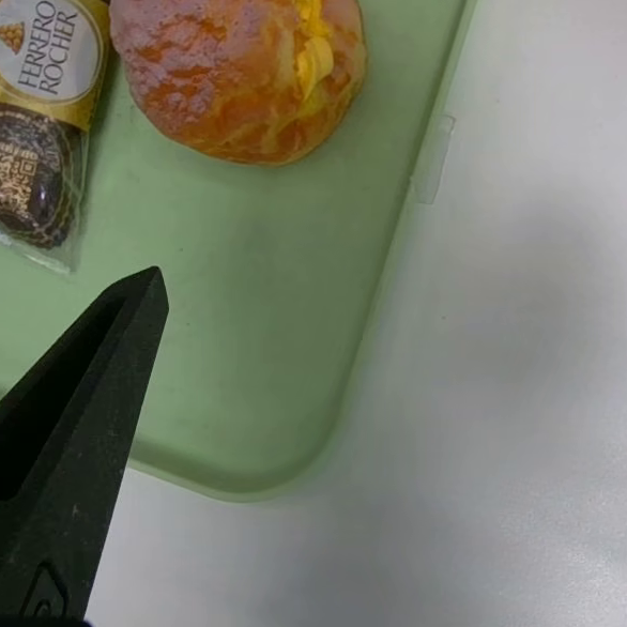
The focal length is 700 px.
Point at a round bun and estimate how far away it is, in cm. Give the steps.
Pixel: (236, 18)
Edge pixels: (116, 47), (365, 47)
Apparent size = 365 − 116 = 249 px
True size ≈ 7.2 cm
Depth = focal length × true size / apparent size = 700 × 7.2 / 249 = 20.2 cm
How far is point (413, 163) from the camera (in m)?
0.230
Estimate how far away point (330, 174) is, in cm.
23.4
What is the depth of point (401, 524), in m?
0.220
